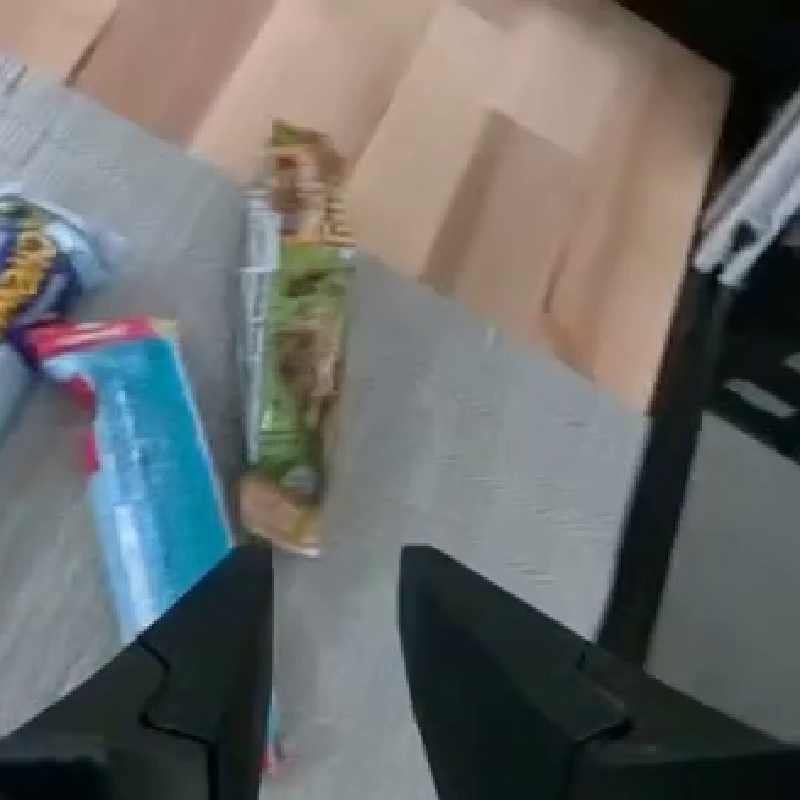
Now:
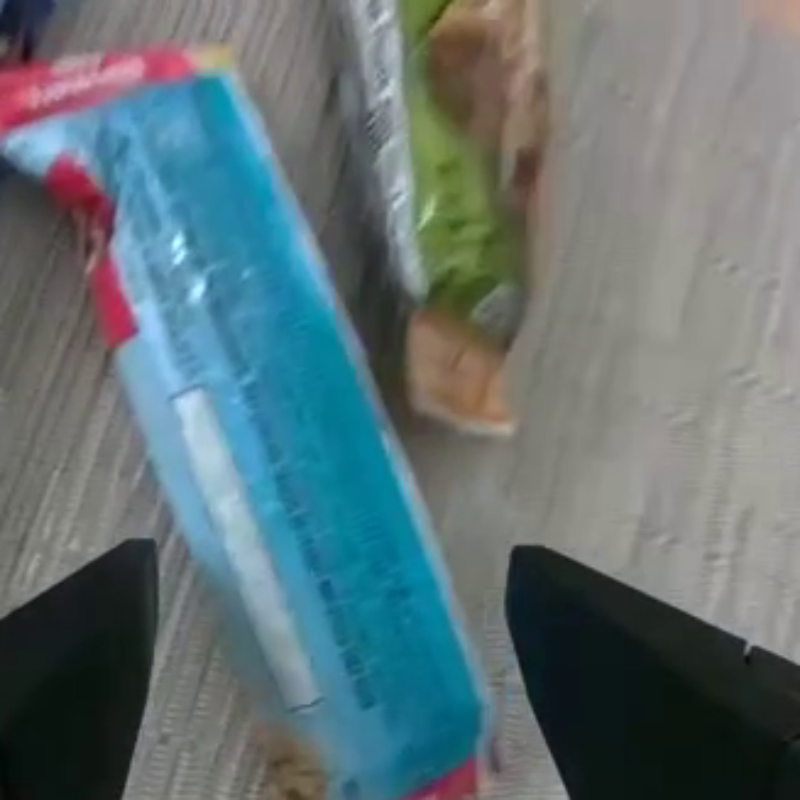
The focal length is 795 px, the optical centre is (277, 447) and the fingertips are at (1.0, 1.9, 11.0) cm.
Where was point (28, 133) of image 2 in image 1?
[59, 359]
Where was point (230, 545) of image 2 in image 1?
[134, 590]
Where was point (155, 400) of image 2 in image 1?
[104, 505]
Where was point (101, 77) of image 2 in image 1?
[102, 333]
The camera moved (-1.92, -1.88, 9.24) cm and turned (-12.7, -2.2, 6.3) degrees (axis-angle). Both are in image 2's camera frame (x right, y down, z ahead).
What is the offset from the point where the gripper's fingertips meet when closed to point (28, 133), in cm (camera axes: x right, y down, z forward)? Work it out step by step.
Match in image 1: (59, 359)
Lens distortion: small
Without the rotation = (59, 359) rotated by (12.7, 2.2, -6.3) degrees = (64, 200)
Disparity in y = 200 - 133 = 67 px
Pixels from centre = 200 - 447 = -247 px
Depth = (focal length · move down - pixels from centre · move ahead) / disparity = (795 · (-1.88) - (-247) · 9.24) / 67 = (-1494.6 - (-2282.28)) / 67 = 787.68 / 67 = 11.8 cm
Right of the camera = (x - centre x) · depth / focal length = (28 - 277) · 11.8 / 795 = -3.7 cm
Down from the camera = (y - centre y) · depth / focal length = (133 - 447) · 11.8 / 795 = -4.7 cm
Offset = (right, down, depth) - fingertips = (-3.7, -4.7, 11.8) - (1.0, 1.9, 11.0) = (-4.7, -6.6, 0.8) cm
Between the fingers? no
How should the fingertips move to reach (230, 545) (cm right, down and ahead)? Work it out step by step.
Match in image 1: (134, 590)
Lens distortion: small
Without the rotation = (134, 590) rotated by (12.7, 2.2, -6.3) degrees = (174, 425)
Disparity in y = 425 - 545 = -120 px
Pixels from centre = 425 - 447 = -22 px
Depth = (focal length · move down - pixels from centre · move ahead) / disparity = (795 · (-1.88) - (-22) · 9.24) / (-120) = (-1494.6 - (-203.28)) / (-120) = -1291.32 / (-120) = 10.8 cm
Right of the camera = (x - centre x) · depth / focal length = (230 - 277) · 10.8 / 795 = -0.6 cm
Down from the camera = (y - centre y) · depth / focal length = (545 - 447) · 10.8 / 795 = 1.3 cm
Offset = (right, down, depth) - fingertips = (-0.6, 1.3, 10.8) - (1.0, 1.9, 11.0) = (-1.6, -0.6, -0.2) cm
Between the fingers? yes
